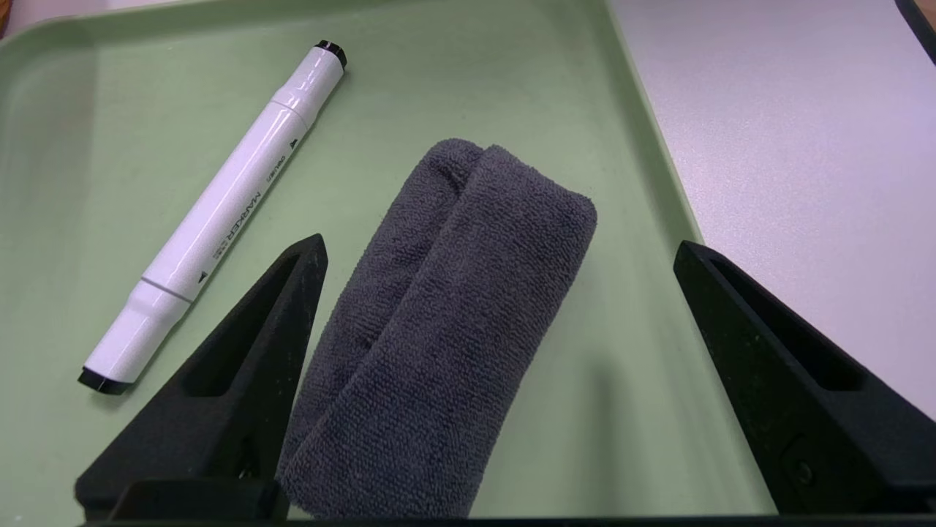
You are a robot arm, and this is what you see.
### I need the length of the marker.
The estimate for the length of the marker is 15 cm.

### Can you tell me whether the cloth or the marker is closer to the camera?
Between the cloth and the marker, the one more in the foreground is the cloth.

